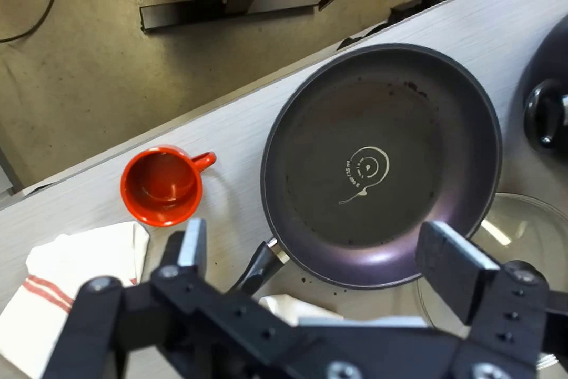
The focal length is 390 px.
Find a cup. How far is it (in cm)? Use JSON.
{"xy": [162, 185], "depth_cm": 52.3}
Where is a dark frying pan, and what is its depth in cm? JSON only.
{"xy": [374, 158], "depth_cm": 54.4}
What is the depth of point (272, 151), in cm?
48.5
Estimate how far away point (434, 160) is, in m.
0.545
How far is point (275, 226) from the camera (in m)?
0.485
